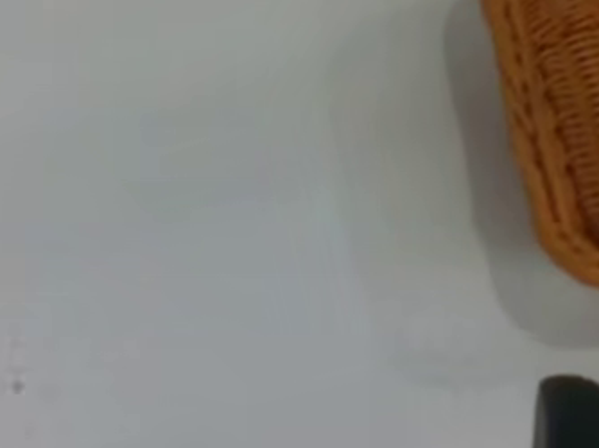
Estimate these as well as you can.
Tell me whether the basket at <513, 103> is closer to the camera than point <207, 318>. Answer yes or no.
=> yes
